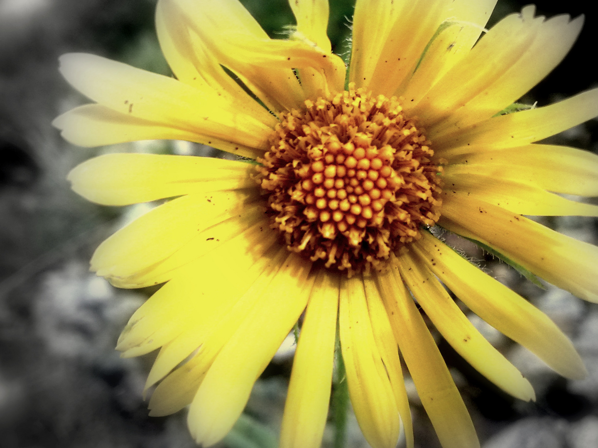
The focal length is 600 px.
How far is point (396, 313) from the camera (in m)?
0.062
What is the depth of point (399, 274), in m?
0.063
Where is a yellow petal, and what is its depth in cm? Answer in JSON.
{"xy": [164, 100], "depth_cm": 5.7}
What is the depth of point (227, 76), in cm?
6.0
